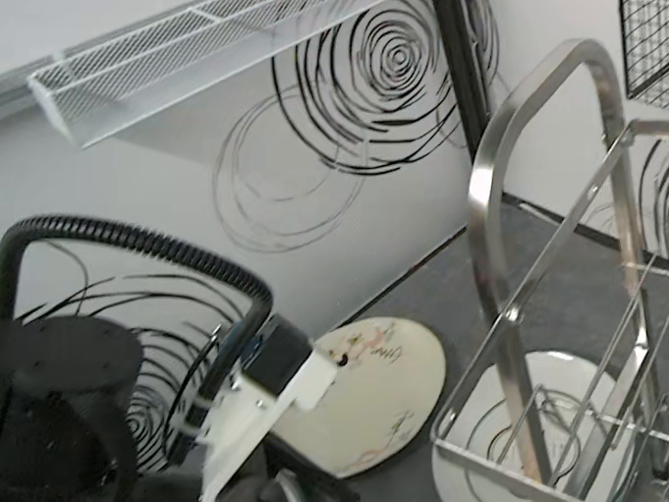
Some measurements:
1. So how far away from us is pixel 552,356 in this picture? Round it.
0.69m
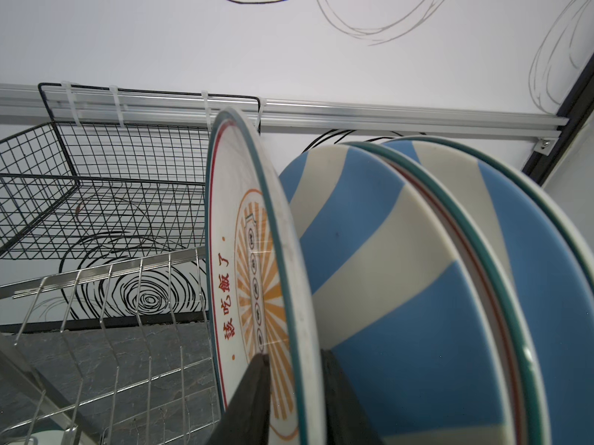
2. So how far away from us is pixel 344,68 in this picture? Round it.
0.36m
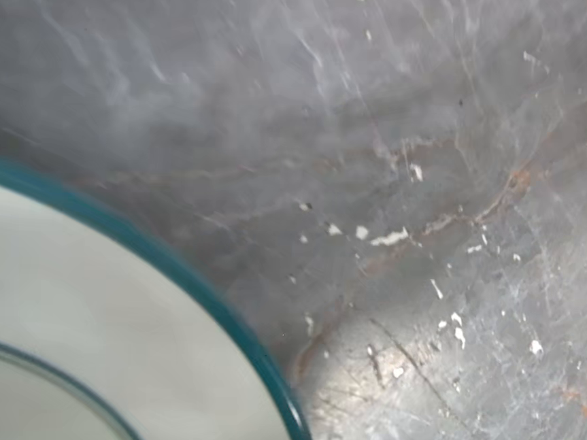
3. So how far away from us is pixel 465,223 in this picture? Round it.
0.15m
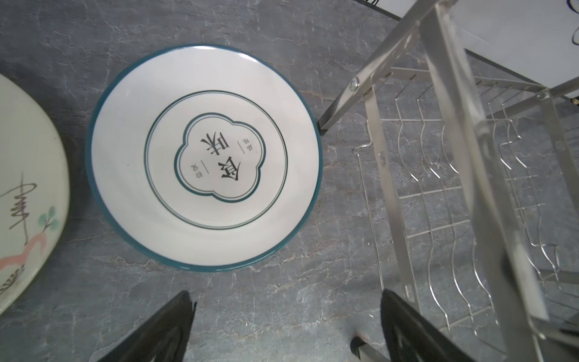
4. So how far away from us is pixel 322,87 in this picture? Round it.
0.26m
